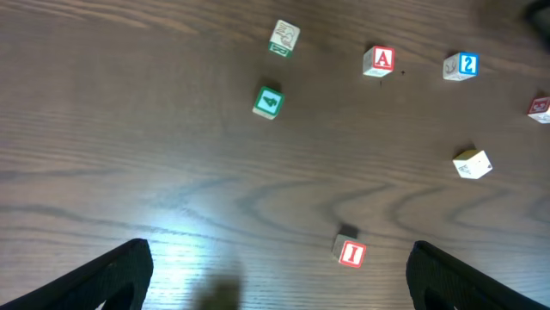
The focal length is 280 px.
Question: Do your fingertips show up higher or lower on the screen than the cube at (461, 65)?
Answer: lower

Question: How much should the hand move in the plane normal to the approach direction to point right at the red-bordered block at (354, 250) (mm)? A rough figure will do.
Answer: right 100 mm and down 195 mm

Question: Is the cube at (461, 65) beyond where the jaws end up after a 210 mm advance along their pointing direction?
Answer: yep

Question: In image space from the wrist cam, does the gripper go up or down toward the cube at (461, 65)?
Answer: up

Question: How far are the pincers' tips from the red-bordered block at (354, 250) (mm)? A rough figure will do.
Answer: 296 mm

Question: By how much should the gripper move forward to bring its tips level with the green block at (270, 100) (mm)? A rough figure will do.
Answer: 267 mm

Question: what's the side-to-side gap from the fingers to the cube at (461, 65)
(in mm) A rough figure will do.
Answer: right 254 mm

